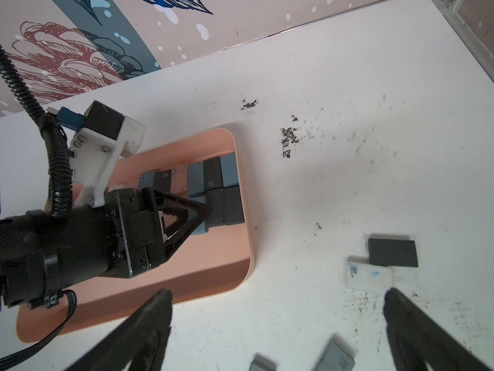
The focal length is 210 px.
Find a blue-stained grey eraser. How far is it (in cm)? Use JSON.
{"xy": [227, 160], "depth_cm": 29.8}
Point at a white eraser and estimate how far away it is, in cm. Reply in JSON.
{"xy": [367, 277], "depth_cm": 22.0}
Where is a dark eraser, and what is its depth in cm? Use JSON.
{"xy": [388, 252], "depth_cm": 22.5}
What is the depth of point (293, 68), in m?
0.359
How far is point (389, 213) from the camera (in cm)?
24.8
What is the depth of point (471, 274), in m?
0.213
